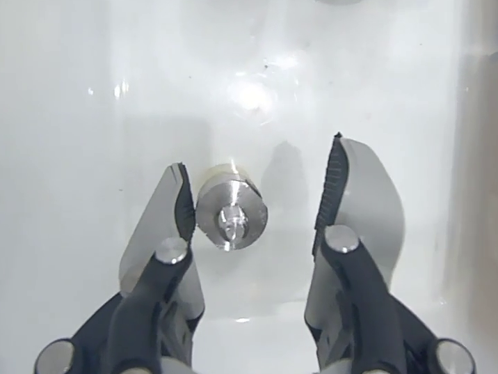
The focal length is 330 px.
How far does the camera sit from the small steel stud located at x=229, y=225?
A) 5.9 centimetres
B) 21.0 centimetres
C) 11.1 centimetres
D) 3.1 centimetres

C) 11.1 centimetres

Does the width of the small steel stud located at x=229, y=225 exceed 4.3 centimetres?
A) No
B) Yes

A) No

